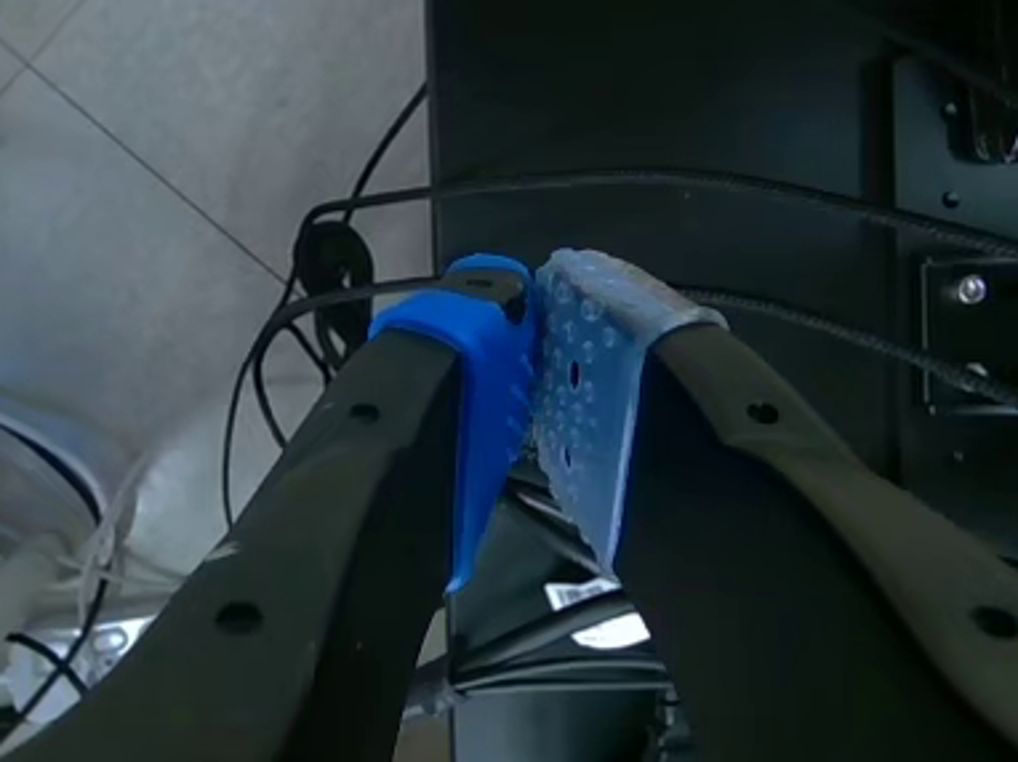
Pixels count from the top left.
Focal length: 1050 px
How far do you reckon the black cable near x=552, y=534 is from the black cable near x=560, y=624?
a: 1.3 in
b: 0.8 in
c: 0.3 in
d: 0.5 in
a: 1.3 in
